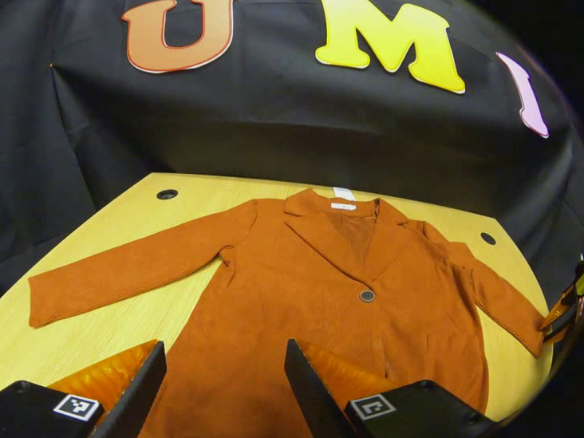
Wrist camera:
(1) Give the depth of the surface at (357,343) relative to the camera.
Solution: 26 centimetres
(2) Give the depth of the jacket located at (304,324) relative to the camera.
Solution: 28 centimetres
(3) Give the depth of the table located at (56,348) relative to the camera.
Solution: 17 centimetres
(4) Give the depth of the surface at (266,303) relative to the camera.
Solution: 31 centimetres
(5) Give the depth of the surface at (360,246) relative to the camera.
Solution: 44 centimetres
